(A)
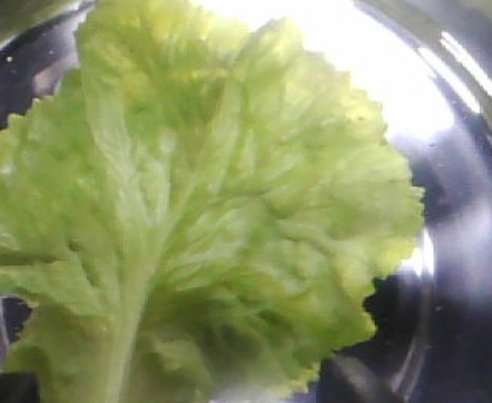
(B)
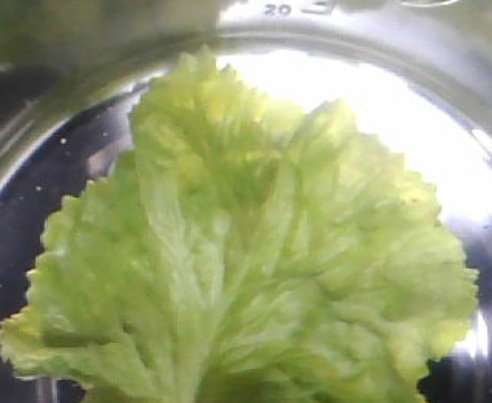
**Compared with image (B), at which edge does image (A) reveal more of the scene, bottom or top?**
bottom

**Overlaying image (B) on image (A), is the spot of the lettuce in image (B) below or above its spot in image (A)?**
below

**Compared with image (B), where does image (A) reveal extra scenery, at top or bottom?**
bottom

